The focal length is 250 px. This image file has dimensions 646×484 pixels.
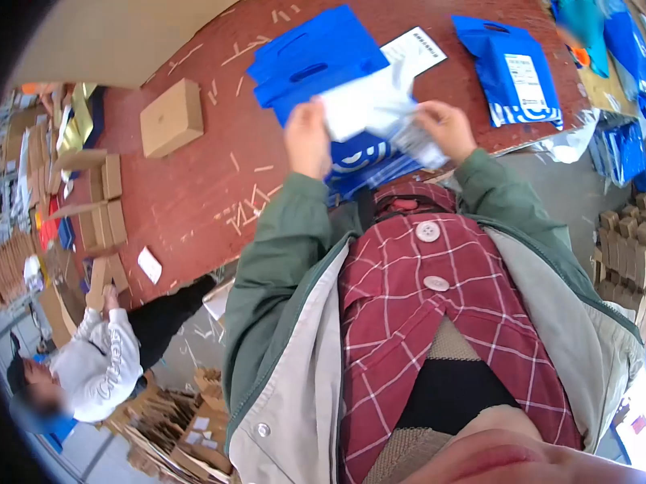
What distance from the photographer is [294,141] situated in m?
0.33

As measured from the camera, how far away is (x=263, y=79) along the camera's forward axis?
1.540ft

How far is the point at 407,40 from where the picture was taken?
1.269 ft

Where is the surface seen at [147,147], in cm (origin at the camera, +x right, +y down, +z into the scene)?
(-51.5, -26.3, 54.0)

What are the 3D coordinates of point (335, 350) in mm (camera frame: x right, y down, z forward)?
(8, 84, 179)

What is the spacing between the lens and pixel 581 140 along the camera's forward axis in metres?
0.62

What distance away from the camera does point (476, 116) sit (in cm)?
41.3

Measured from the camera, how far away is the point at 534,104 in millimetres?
315

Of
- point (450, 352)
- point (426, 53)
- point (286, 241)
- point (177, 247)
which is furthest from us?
point (177, 247)

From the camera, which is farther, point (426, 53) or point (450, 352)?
point (426, 53)

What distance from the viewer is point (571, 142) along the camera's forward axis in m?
0.67

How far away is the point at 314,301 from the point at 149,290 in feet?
2.96

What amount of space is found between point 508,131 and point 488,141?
60 mm

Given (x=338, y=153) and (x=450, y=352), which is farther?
(x=338, y=153)

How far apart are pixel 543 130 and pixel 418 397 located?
2.098 feet

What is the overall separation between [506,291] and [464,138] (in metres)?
0.25

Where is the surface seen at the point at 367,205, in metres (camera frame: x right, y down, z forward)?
(0.076, -0.063, 0.416)

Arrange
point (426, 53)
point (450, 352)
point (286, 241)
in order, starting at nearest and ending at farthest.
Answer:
point (450, 352), point (286, 241), point (426, 53)

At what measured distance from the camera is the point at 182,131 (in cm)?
49.1

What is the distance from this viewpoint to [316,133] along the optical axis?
0.32 m

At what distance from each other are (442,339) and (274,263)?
231 mm

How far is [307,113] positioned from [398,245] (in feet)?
0.73

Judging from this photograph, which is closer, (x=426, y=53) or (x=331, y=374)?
(x=331, y=374)
